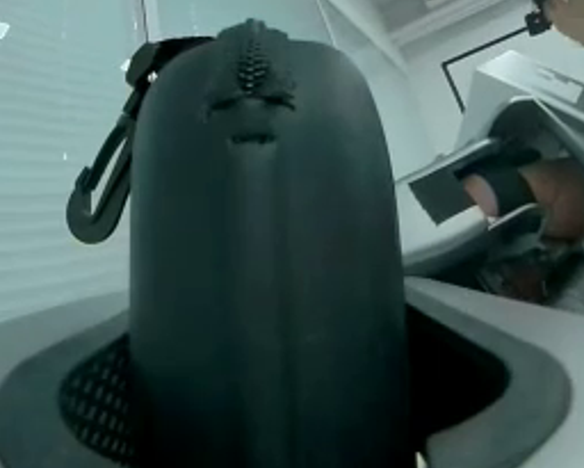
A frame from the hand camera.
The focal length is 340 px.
**Question:** Which sits closer to the camera, the surface at (x=14, y=110) or the surface at (x=165, y=391), in this frame?
**Answer:** the surface at (x=165, y=391)

**Question:** What distance is the case @ (x=252, y=272) from the camera at? Roughly is fine.
**Answer:** 71 mm

**Question:** Who's closer to the camera, the surface at (x=226, y=14) or the surface at (x=274, y=249)?
**Answer:** the surface at (x=274, y=249)

**Question:** Quick one: the surface at (x=7, y=213) or the surface at (x=265, y=348), which is farther out from the camera?
**Answer:** the surface at (x=7, y=213)

**Question:** For this image, determine the depth of the surface at (x=265, y=10). Roughly is fine.
**Answer:** 975 mm

